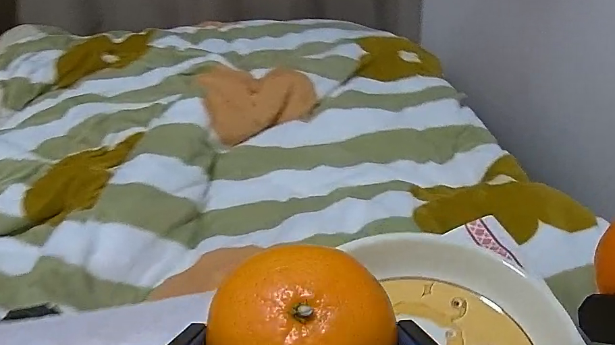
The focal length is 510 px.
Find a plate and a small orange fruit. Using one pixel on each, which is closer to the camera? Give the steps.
Plate: at (466, 295), depth ≈ 33.9 cm
Small orange fruit: at (301, 328), depth ≈ 12.7 cm
Compare the depths: 12.7 < 33.9
Closer to the camera: small orange fruit
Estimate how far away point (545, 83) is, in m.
0.872
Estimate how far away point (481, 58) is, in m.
1.054
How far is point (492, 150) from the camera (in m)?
0.759
